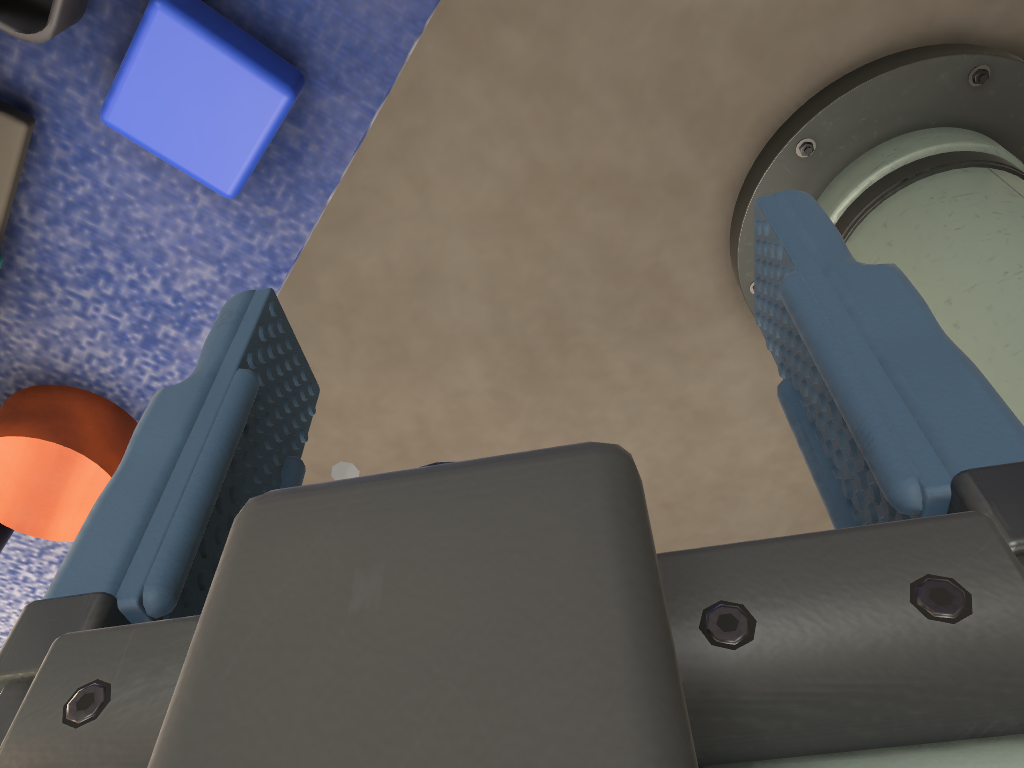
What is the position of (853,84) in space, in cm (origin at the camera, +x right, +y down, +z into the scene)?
(43.1, -37.8, 96.6)

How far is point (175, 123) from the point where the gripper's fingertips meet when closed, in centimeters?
16.6

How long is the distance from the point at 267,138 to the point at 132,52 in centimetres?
4.6

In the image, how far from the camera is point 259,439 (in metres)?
0.137

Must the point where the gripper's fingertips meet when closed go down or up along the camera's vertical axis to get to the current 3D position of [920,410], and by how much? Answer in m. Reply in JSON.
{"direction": "down", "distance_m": 0.020}

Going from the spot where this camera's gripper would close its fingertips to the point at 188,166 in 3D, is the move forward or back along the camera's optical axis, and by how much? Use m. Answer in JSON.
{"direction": "forward", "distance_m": 0.108}

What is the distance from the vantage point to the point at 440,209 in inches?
43.50

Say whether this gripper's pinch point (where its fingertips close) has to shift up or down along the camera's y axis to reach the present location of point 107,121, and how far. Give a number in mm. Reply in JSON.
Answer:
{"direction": "up", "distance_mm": 71}

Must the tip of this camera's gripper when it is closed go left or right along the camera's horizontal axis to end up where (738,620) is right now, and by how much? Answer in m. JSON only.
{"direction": "right", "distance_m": 0.018}

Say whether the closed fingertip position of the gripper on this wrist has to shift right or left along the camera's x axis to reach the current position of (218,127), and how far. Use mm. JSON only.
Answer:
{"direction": "left", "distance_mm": 100}

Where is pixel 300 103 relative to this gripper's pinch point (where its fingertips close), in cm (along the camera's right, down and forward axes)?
(-7.7, -8.4, 11.7)

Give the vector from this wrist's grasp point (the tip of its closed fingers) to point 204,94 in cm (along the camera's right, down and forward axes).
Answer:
(-10.2, -7.8, 9.3)

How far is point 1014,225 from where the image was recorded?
0.819 meters

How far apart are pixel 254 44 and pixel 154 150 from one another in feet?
0.164

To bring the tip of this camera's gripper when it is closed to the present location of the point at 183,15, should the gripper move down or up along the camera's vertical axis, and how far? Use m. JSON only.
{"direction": "up", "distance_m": 0.097}

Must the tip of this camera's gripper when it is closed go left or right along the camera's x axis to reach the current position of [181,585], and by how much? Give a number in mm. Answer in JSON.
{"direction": "left", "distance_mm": 45}

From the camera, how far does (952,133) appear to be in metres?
0.977

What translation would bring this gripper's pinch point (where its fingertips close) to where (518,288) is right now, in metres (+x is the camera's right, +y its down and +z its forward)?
(0.009, -0.132, 1.034)

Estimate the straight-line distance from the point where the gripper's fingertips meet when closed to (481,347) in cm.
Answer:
110.7

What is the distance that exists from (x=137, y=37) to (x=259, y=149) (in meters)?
0.048
